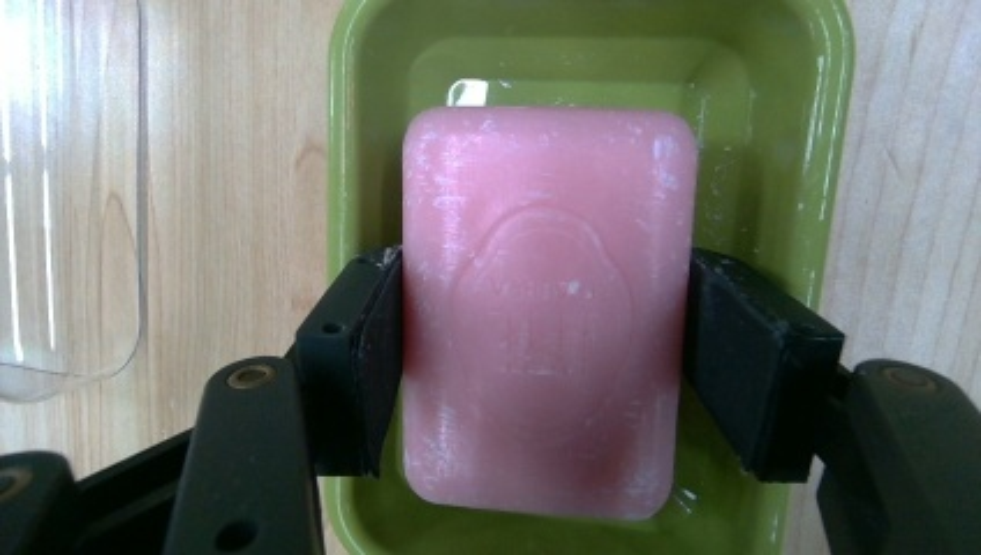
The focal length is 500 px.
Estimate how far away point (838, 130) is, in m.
0.083
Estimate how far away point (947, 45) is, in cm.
10.8
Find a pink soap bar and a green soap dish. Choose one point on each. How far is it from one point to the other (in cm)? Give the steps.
Pink soap bar: pixel (549, 190), depth ≈ 7.3 cm
Green soap dish: pixel (736, 63), depth ≈ 9.7 cm
Difference in the image plane ≈ 4.9 cm
Depth difference = 9.7 - 7.3 = 2.4 cm
Total distance = √(difference in the image plane² + depth difference²) = √(4.9² + 2.4²) = 5.5 cm
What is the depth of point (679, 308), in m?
0.078
